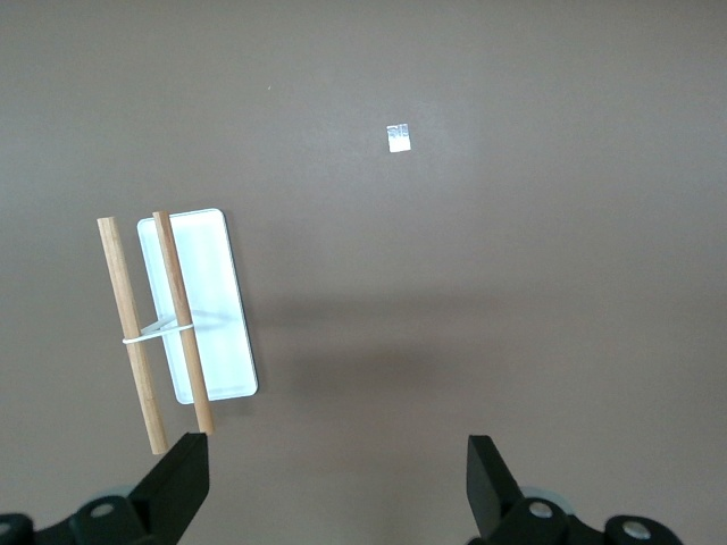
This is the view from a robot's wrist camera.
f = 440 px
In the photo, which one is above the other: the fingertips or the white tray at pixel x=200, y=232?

the white tray at pixel x=200, y=232

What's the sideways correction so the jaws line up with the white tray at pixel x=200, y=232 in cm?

left 19.1

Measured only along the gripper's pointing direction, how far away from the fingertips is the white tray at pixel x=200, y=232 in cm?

37.4

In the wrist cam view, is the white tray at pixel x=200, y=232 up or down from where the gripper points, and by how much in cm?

up 8.4

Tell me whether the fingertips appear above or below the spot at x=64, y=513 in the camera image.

above

